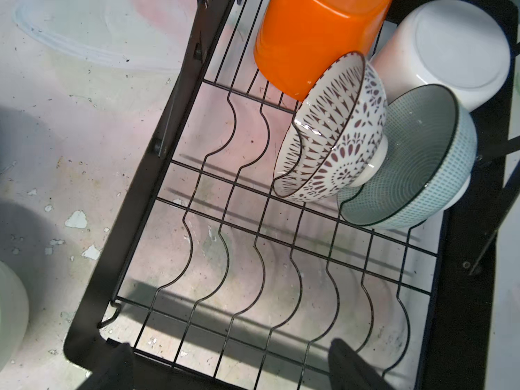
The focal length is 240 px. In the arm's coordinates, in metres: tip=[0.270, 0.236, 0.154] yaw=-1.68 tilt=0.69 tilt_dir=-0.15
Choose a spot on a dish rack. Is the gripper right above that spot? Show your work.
Dish rack: at (235, 276)
Going straight down, the gripper lands at: (222, 305)
Error right in the picture: about 0.012 m
Error up in the picture: about 0.026 m
Picture right, in the arm's axes = (cos(yaw), sin(yaw)) = (cos(-1.68), sin(-1.68)) = (-0.109, -0.994)
Picture up, in the arm's axes = (-sin(yaw), cos(yaw)) = (0.994, -0.109)
Move = error right * picture right + error up * picture up = 0.012 * (-0.109, -0.994) + 0.026 * (0.994, -0.109) = (0.025, -0.015) m
Goal = tip + move = (0.270, 0.236) + (0.025, -0.015) = (0.295, 0.221) m
Length of the move = sqrt(0.025^2 + (-0.015)^2) = 0.029 m
Lined up (within 0.02 m)? 0.029 >= 0.02, so no
